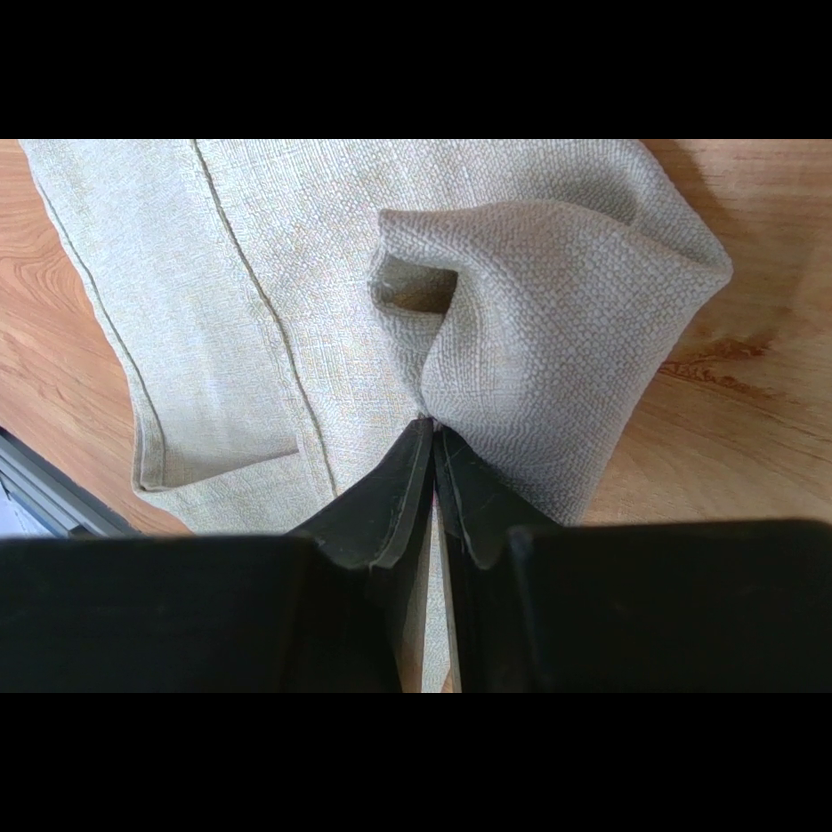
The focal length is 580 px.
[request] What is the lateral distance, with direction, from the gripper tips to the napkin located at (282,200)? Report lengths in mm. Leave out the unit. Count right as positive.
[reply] -44
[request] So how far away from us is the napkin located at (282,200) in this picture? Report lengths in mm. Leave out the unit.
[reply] 158
